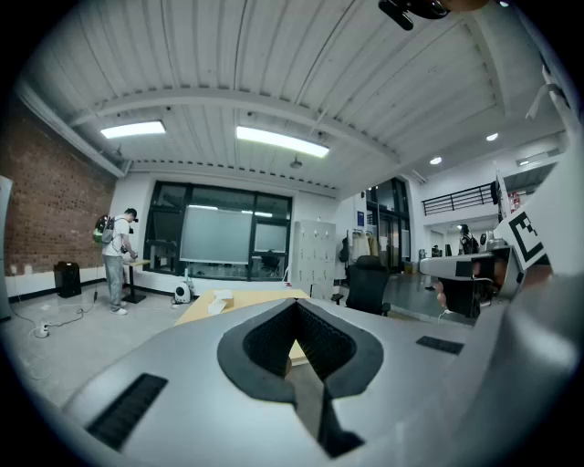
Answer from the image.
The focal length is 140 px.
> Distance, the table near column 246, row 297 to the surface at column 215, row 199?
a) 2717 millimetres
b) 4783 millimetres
a
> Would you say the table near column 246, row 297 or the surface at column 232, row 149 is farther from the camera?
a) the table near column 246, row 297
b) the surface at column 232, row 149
b
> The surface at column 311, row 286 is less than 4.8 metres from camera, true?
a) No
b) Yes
b
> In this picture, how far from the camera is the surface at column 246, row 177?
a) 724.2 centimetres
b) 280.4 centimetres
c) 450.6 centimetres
b
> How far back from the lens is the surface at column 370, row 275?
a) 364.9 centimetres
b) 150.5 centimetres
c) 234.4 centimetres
b
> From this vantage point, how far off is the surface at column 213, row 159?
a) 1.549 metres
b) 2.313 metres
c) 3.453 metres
b
